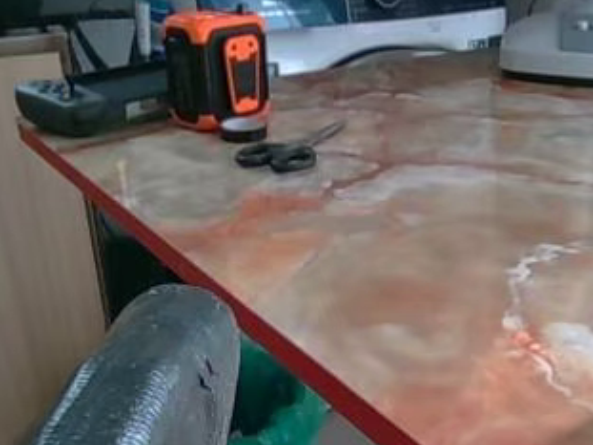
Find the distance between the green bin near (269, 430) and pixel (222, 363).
Looks like 95.0 centimetres.
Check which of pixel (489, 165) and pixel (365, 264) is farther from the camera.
That would be pixel (489, 165).
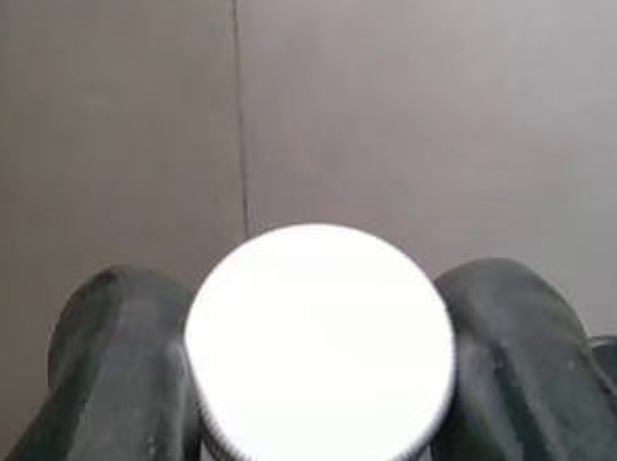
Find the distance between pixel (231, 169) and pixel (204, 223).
Looks like 4.7 centimetres.
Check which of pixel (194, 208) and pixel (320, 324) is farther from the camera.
That would be pixel (194, 208).
